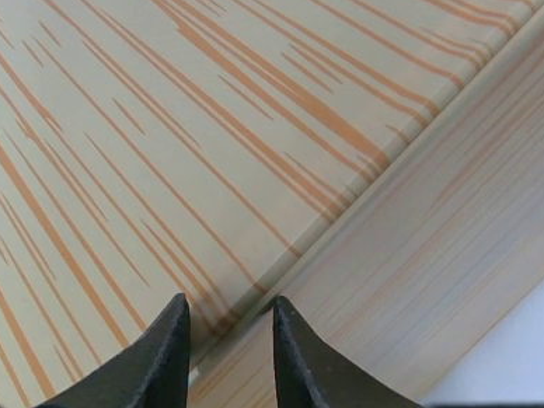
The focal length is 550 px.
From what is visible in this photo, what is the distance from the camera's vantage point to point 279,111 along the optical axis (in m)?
0.163

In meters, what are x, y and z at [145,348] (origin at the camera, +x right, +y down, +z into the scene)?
(-0.024, 0.028, 0.103)

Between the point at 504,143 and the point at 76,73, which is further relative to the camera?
the point at 76,73

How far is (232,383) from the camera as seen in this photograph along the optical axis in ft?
0.553

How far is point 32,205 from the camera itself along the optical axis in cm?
19.2

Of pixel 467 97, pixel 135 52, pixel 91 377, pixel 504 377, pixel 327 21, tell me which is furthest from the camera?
pixel 504 377

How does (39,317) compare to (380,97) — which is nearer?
(380,97)

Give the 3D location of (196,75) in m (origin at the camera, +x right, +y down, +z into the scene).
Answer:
(-0.025, -0.042, 0.182)

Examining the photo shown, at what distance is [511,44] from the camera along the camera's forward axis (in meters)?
0.144

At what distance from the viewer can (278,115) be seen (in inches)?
6.39

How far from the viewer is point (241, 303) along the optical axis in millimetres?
146

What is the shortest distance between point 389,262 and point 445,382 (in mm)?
266

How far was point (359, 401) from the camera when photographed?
0.079 metres

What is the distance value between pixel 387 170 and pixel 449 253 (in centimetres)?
9.1

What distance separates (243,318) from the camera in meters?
0.147

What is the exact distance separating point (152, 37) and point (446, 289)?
167 millimetres

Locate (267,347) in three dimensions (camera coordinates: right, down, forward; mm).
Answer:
(-2, 44, 166)

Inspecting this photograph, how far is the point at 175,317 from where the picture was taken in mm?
124

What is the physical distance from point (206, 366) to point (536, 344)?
0.325 meters

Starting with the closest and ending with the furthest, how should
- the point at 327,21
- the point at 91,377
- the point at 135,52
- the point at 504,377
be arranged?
the point at 91,377, the point at 327,21, the point at 135,52, the point at 504,377

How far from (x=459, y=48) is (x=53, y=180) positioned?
13.8 cm

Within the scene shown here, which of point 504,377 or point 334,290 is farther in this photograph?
point 504,377

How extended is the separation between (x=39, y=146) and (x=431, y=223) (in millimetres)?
144
